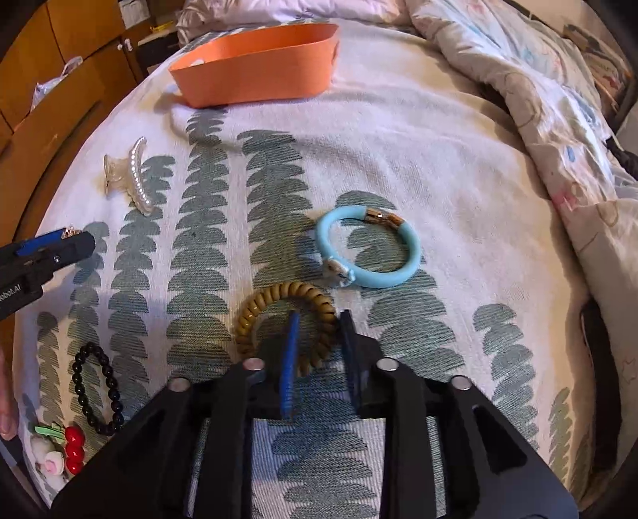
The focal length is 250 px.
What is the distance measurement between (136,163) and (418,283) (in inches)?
9.97

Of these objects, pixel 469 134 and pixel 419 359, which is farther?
pixel 469 134

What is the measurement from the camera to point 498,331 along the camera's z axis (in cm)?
12.1

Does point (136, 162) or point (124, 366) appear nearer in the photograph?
point (124, 366)

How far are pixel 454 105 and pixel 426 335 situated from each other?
0.916 ft

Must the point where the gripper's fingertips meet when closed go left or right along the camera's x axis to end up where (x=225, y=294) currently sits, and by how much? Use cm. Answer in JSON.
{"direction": "left", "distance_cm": 5.7}

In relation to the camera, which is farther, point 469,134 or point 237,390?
point 469,134

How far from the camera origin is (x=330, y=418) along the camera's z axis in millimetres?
102

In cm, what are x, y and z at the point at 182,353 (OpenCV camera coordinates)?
(-8.1, 5.9, 12.8)

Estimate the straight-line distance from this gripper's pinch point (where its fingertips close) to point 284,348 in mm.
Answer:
41

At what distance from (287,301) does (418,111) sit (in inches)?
9.59

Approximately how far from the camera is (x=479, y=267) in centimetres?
14.8

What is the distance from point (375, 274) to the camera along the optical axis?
0.407 ft

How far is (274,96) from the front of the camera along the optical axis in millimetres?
225

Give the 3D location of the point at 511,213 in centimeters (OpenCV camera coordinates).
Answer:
(17.8, -3.9, 17.0)

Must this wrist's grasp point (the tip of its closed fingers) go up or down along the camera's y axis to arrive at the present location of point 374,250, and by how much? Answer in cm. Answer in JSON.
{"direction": "up", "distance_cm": 4.0}

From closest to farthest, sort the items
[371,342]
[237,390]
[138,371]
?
[237,390] → [371,342] → [138,371]

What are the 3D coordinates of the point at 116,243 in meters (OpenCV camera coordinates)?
(-0.173, -0.011, 0.164)

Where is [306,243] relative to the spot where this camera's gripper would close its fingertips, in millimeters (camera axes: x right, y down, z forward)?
(-6, -45, 24)

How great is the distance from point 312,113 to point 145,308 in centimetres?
22.3

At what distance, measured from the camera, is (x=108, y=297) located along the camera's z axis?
144 mm

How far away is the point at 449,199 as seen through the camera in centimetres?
17.6

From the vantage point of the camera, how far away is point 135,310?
0.459 ft

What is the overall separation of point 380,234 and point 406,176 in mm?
64

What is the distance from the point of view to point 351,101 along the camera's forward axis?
0.747 feet

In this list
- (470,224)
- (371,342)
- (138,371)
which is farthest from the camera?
(470,224)

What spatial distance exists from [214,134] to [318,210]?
0.13 metres
